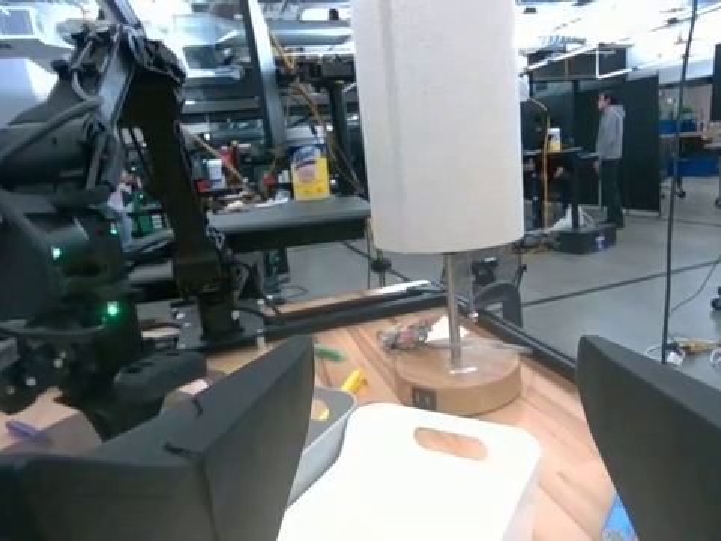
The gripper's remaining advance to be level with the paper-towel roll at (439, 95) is 327 mm.
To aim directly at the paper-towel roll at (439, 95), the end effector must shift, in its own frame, up.
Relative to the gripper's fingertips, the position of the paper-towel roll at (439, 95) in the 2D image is higher.
